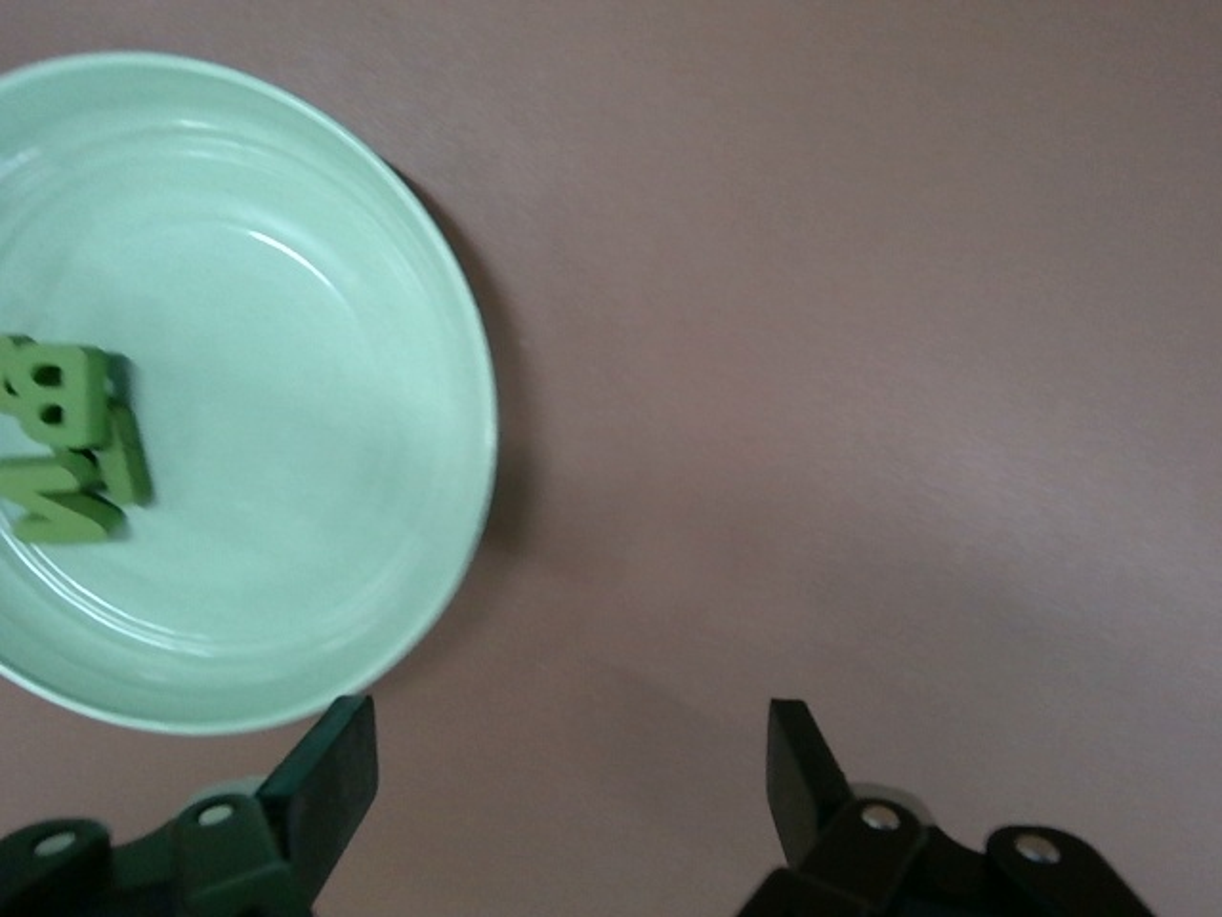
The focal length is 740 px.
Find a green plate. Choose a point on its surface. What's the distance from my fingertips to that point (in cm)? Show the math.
Where the fingertips would meet: pixel (570, 746), depth ≈ 16.4 cm
Green plate: pixel (201, 230), depth ≈ 23.0 cm
Ahead = object depth − fingertip depth = 23.0 − 16.4 = 6.6 cm
Right of the fingertips ≈ -12.0 cm
Down from the fingertips ≈ -13.6 cm
Distance = √(ahead² + right² + down²) = √(6.6² + (-12.0)² + (-13.6)²) = 19.3 cm
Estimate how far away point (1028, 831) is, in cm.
10.1
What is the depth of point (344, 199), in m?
0.222
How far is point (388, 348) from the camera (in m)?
0.233
